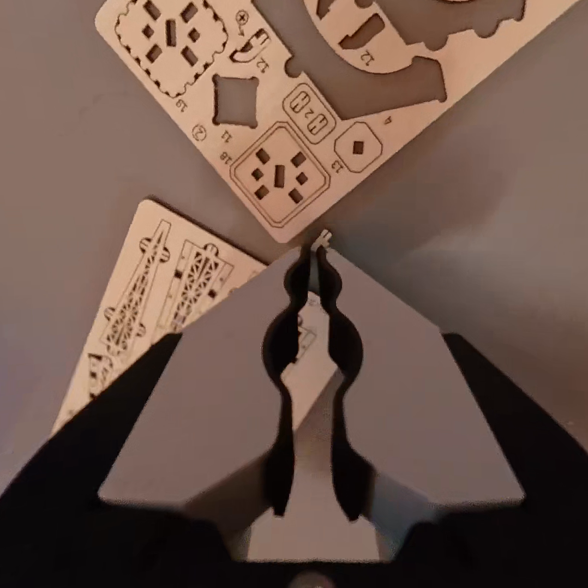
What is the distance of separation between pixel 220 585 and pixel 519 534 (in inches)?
1.59

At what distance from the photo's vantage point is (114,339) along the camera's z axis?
17.8 cm

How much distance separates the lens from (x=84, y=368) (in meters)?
0.185

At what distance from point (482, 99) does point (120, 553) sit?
13.9 centimetres

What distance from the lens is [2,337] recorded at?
0.191 metres

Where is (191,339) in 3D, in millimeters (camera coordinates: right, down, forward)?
(-22, 10, 96)

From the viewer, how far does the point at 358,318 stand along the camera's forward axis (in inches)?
3.98

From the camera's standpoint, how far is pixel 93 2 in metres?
0.141

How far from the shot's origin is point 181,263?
16.2 centimetres

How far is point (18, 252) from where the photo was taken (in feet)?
0.578

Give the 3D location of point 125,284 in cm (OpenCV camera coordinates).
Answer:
(-6.3, -0.3, 16.9)

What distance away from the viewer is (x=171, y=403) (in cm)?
8.1

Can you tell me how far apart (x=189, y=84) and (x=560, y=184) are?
0.392ft

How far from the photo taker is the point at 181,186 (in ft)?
0.510

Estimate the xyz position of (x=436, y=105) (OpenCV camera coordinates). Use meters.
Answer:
(0.043, -0.056, 0.130)
